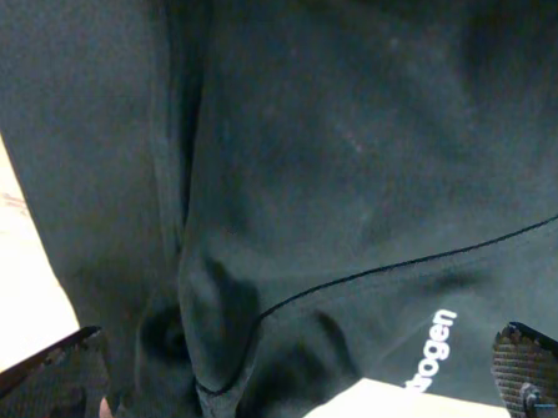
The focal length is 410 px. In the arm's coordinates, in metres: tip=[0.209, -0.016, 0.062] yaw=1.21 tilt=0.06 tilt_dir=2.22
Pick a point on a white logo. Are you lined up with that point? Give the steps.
White logo: at (437, 347)
Spot straight below the gripper: (295, 224)
Gap right in the image ≈ 0.066 m
Gap up in the image ≈ -0.065 m
Image right, in the arm's axes = (cos(yaw), sin(yaw)) = (cos(1.21), sin(1.21)) = (0.353, 0.936)
Image up, in the arm's axes = (-sin(yaw), cos(yaw)) = (-0.936, 0.353)
Move = gap right × image right + gap up × image up = 0.066 × (0.353, 0.936) + (-0.065) × (-0.936, 0.353) = (0.084, 0.039) m
Target = tip + move = (0.209, -0.016) + (0.084, 0.039) = (0.293, 0.023) m
Length of the move = √(0.084² + 0.039²) = 0.093 m
Lined up (within 0.02 m)? 0.093 ≥ 0.02, so no
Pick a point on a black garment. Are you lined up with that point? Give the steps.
Black garment: at (328, 157)
Spot straight below the gripper: (295, 224)
Gap right in the image ≈ 0.013 m
Gap up in the image ≈ 0.025 m
Image right, in the arm's axes = (cos(yaw), sin(yaw)) = (cos(1.21), sin(1.21)) = (0.353, 0.936)
Image up, in the arm's axes = (-sin(yaw), cos(yaw)) = (-0.936, 0.353)
Move = gap right × image right + gap up × image up = 0.013 × (0.353, 0.936) + 0.025 × (-0.936, 0.353) = (-0.019, 0.021) m
Target = tip + move = (0.209, -0.016) + (-0.019, 0.021) = (0.190, 0.005) m
Length of the move = √((-0.019)² + 0.021²) = 0.028 m
Lined up (within 0.02 m)? 0.028 ≥ 0.02, so no
